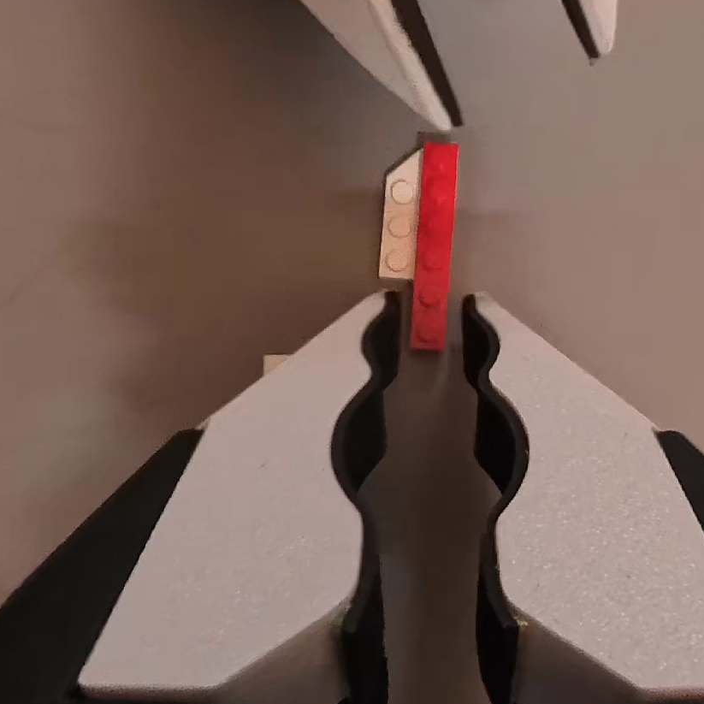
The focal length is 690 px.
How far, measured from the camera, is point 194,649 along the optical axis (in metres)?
0.070

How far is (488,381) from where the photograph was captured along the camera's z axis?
10.4 cm

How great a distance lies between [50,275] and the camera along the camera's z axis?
166 mm

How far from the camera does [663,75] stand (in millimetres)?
164

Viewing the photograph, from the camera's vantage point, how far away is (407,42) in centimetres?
11.0

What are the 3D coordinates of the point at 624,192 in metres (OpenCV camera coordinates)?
(0.068, -0.039, 0.160)

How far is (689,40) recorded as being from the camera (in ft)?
0.540

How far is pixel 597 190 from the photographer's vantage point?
0.161 meters

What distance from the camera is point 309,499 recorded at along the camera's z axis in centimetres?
8.6

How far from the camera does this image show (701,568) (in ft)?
0.233
